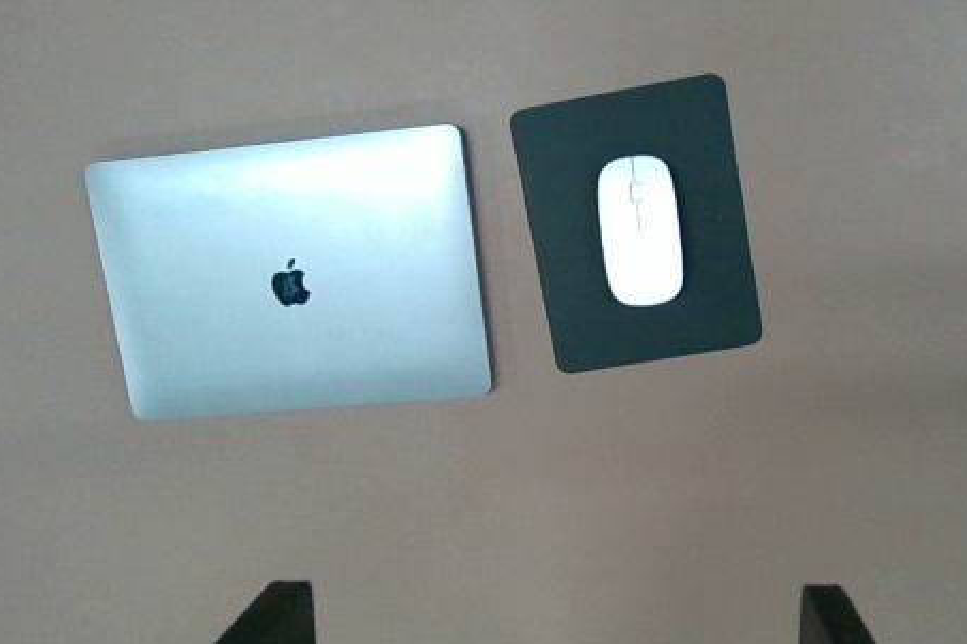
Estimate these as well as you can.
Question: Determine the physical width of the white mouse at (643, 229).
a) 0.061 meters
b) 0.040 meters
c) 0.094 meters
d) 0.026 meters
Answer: a)

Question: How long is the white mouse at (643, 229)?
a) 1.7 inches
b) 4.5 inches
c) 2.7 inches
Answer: b)

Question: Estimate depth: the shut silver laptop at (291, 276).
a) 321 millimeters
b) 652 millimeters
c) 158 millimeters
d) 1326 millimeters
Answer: b)

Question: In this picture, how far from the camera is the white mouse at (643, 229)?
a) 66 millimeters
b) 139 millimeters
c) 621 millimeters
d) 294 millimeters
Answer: c)

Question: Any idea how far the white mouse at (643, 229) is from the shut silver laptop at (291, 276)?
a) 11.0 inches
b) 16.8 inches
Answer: a)

